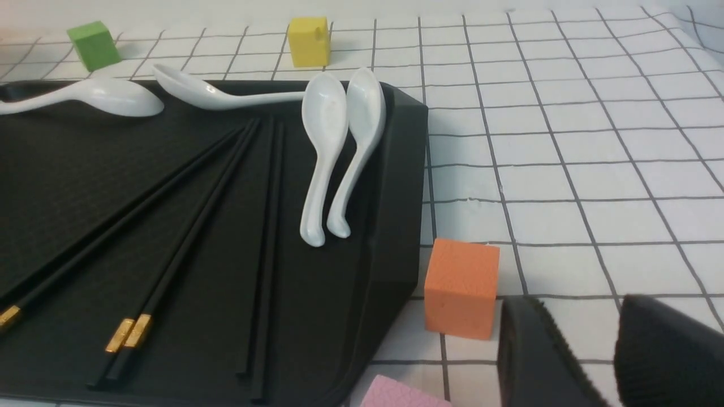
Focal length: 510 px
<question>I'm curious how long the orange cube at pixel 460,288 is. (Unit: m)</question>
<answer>Best guess, 0.054 m.</answer>
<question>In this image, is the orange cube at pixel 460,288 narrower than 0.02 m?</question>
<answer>no</answer>
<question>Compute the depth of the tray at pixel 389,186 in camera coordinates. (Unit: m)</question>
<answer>Somewhere near 0.355 m.</answer>
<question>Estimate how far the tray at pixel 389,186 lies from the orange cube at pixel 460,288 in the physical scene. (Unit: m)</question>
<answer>Approximately 0.108 m.</answer>
